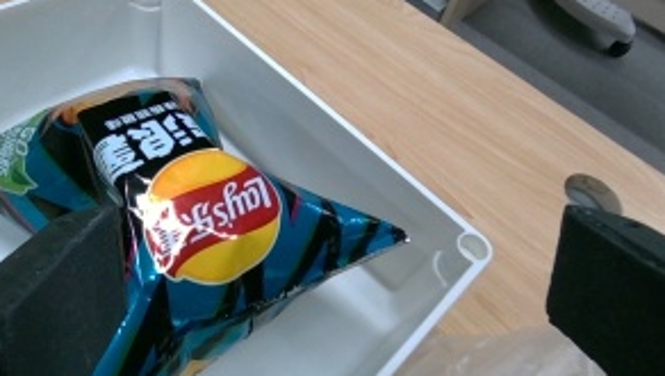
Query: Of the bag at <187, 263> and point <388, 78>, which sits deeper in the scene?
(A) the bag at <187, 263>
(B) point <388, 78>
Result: B
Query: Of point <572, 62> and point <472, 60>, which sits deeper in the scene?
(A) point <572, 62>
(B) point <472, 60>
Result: A
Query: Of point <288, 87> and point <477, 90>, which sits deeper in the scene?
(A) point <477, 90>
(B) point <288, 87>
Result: A
